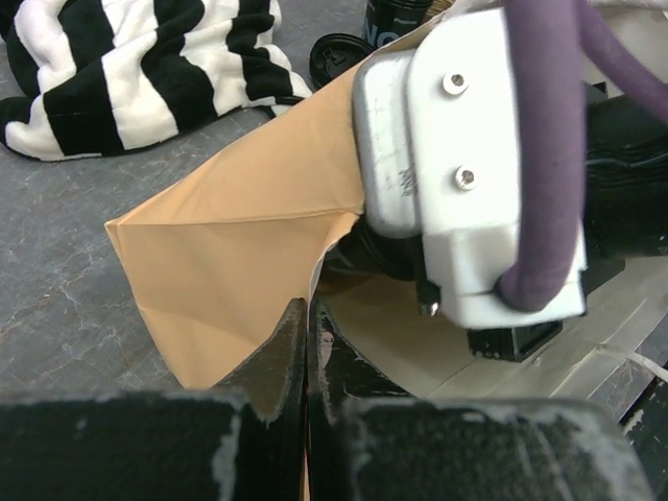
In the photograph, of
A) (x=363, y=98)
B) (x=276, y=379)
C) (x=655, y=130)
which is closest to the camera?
(x=276, y=379)

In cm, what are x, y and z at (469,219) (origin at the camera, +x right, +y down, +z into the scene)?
(2.8, -0.6, 9.5)

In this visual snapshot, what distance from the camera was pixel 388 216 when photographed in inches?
4.01

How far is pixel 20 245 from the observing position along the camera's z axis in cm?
36.6

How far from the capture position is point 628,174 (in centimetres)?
13.8

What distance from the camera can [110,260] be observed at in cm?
37.7

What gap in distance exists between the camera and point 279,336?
0.351ft

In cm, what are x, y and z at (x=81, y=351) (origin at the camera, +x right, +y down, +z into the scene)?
(-19.0, 7.6, 33.0)

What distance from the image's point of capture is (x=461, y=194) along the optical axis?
9.5 centimetres

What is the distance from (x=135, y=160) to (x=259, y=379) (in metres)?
0.43

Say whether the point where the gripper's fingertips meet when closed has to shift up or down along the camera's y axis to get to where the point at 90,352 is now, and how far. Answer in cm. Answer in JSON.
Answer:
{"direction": "down", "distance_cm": 5.8}

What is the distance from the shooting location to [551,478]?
3.0 cm

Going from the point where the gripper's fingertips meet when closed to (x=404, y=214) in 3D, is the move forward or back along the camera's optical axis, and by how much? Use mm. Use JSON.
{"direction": "back", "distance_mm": 48}

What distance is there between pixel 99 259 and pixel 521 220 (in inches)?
14.58

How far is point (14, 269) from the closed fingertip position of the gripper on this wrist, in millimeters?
325

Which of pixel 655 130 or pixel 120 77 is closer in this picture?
pixel 655 130

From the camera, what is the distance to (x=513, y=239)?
9.5 centimetres

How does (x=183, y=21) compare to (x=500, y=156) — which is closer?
(x=500, y=156)

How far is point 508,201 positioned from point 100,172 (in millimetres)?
431

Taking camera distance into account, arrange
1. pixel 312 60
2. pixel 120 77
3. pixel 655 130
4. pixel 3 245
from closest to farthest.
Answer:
pixel 655 130 < pixel 3 245 < pixel 120 77 < pixel 312 60

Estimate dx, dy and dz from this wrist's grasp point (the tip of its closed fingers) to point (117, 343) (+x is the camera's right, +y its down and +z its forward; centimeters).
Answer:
(-15.8, 5.3, 19.0)

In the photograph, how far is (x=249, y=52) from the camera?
521 millimetres

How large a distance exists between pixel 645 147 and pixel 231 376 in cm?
13.3

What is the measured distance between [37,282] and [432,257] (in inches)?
14.34

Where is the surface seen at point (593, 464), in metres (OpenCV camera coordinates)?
(0.018, 0.015, 0.031)

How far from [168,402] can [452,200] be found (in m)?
0.08

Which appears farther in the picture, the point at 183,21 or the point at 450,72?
the point at 183,21
